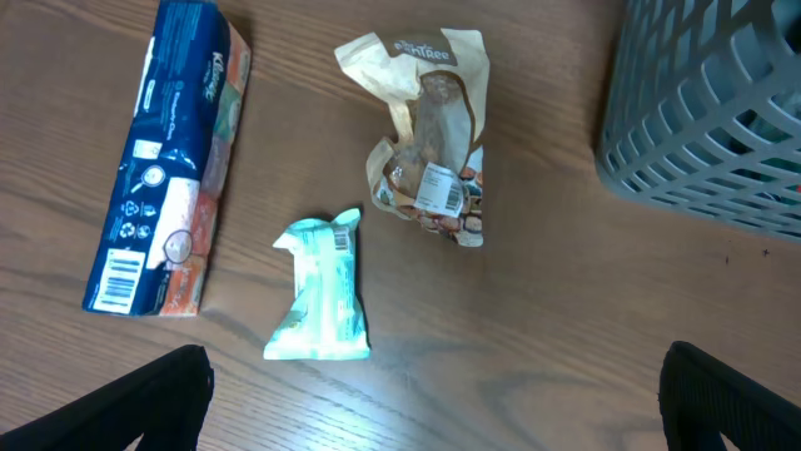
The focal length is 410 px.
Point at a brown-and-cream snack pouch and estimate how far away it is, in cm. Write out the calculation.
Pixel: (423, 70)
Opposite edges: (412, 34), (412, 217)
Size in the image = 217 - 34 = 183 px
True size ≈ 17.3 cm
Depth = focal length × true size / size in the image = 410 × 17.3 / 183 = 38.8 cm
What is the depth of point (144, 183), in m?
0.32
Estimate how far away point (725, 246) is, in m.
0.38
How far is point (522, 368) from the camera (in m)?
0.36
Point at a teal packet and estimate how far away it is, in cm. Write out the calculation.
Pixel: (321, 333)
Opposite edges: (316, 219), (316, 358)
Size in the image = 358 - 219 = 139 px
True size ≈ 11.6 cm
Depth = focal length × true size / size in the image = 410 × 11.6 / 139 = 34.2 cm
